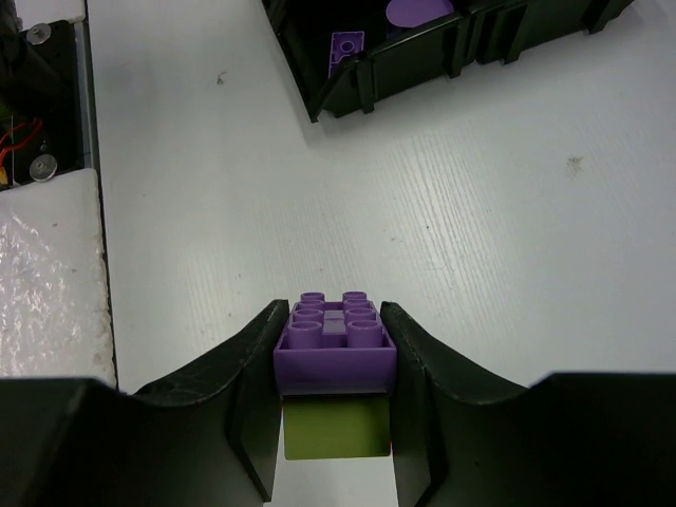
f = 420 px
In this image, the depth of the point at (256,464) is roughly 0.092 m.
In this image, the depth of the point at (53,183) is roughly 0.420 m.
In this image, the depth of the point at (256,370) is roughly 0.091 m.
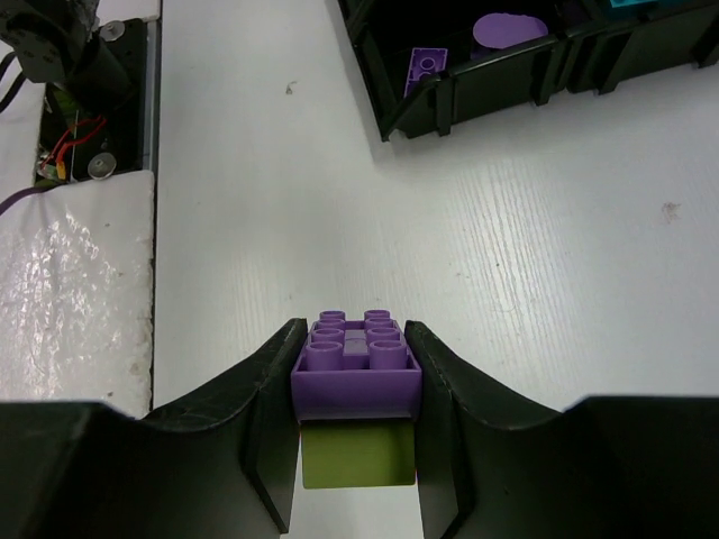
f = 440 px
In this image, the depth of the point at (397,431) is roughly 0.113 m.
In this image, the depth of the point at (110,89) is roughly 0.435 m.
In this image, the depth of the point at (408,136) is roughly 0.397 m.
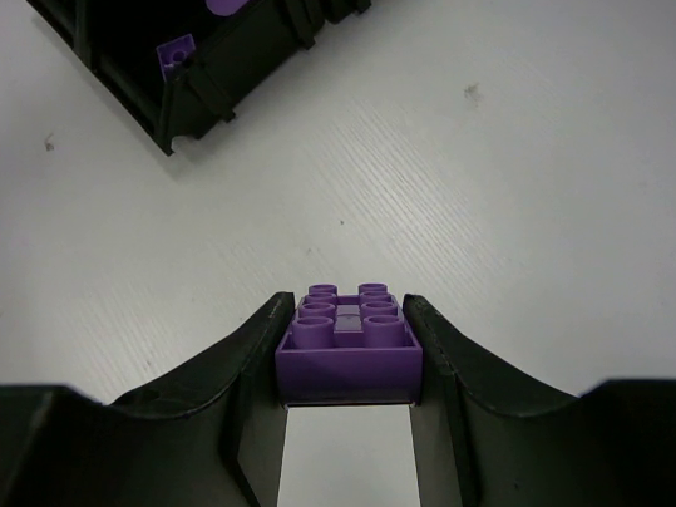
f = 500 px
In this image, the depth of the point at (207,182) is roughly 0.391 m.
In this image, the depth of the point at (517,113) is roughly 0.371 m.
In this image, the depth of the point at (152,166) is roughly 0.402 m.
